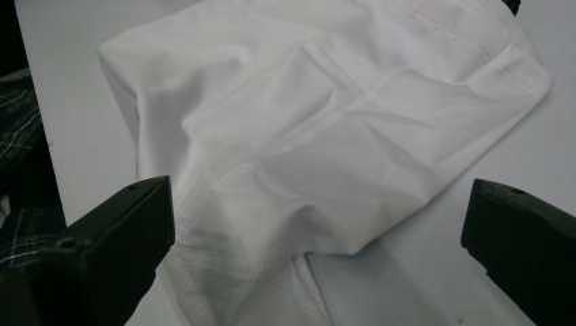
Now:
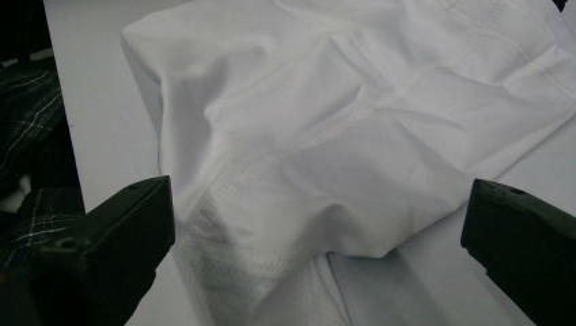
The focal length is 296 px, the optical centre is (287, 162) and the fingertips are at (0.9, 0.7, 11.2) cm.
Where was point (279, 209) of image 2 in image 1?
[253, 213]
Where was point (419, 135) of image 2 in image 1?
[389, 135]
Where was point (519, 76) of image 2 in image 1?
[480, 75]
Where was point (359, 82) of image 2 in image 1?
[330, 87]
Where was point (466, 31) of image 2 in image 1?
[429, 35]
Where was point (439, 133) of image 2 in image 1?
[408, 133]
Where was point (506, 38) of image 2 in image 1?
[465, 40]
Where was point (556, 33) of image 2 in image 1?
[510, 33]
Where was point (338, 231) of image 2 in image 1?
[312, 232]
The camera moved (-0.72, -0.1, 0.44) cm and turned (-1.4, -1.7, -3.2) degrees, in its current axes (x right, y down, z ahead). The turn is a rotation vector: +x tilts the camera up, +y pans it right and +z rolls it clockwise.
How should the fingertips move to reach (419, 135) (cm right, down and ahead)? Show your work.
Match in image 1: (389, 135)
Lens distortion: small
With the camera's turn undone = (389, 135) rotated by (1.4, 1.7, 3.2) degrees = (401, 133)
Parallax in x = 401 - 419 = -18 px
Pixels from centre = 401 - 287 = 114 px
Depth = (focal length * move right - pixels from centre * move ahead) / parallax = (296 * (-0.72) - 114 * 0.44) / (-18) = (-213.12 - 50.16) / (-18) = -263.28 / (-18) = 14.6 cm
Right of the camera = (x - centre x) * depth / focal length = (419 - 287) * 14.6 / 296 = 6.5 cm
Down from the camera = (y - centre y) * depth / focal length = (135 - 162) * 14.6 / 296 = -1.3 cm
From the fingertips = (right, down, depth) - fingertips = (6.5, -1.3, 14.6) - (0.9, 0.7, 11.2) = (5.6, -2.0, 3.4) cm
Is that point where the fingertips would close? no
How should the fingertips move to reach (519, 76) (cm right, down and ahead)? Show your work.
Match in image 1: (480, 75)
Lens distortion: small
With the camera's turn undone = (480, 75) rotated by (1.4, 1.7, 3.2) degrees = (499, 77)
Parallax in x = 499 - 519 = -20 px
Pixels from centre = 499 - 287 = 212 px
Depth = (focal length * move right - pixels from centre * move ahead) / parallax = (296 * (-0.72) - 212 * 0.44) / (-20) = (-213.12 - 93.28) / (-20) = -306.4 / (-20) = 15.3 cm
Right of the camera = (x - centre x) * depth / focal length = (519 - 287) * 15.3 / 296 = 12.0 cm
Down from the camera = (y - centre y) * depth / focal length = (76 - 162) * 15.3 / 296 = -4.4 cm
From the fingertips = (right, down, depth) - fingertips = (12.0, -4.4, 15.3) - (0.9, 0.7, 11.2) = (11.1, -5.1, 4.1) cm
Is that point where the fingertips would close? no
